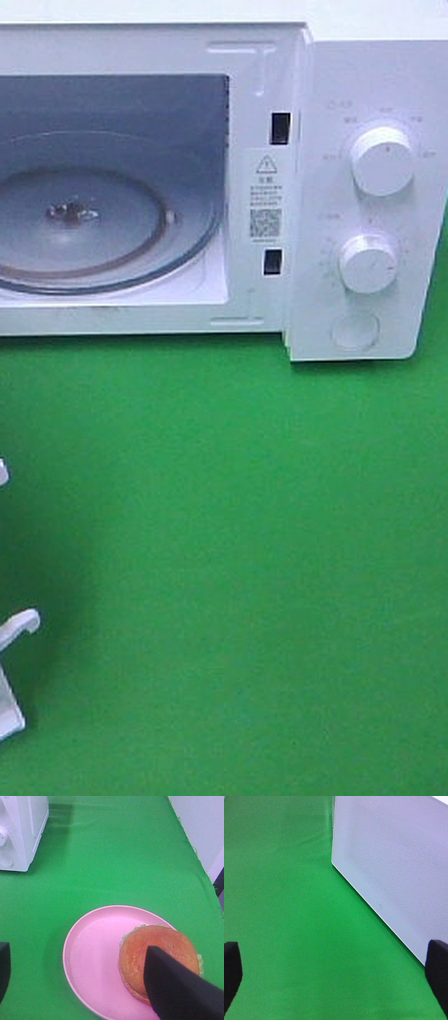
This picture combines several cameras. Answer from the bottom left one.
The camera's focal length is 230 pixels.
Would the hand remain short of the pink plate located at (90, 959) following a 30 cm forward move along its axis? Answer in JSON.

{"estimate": false}

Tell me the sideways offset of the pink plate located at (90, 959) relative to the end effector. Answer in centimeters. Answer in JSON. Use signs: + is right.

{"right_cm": 2.1}

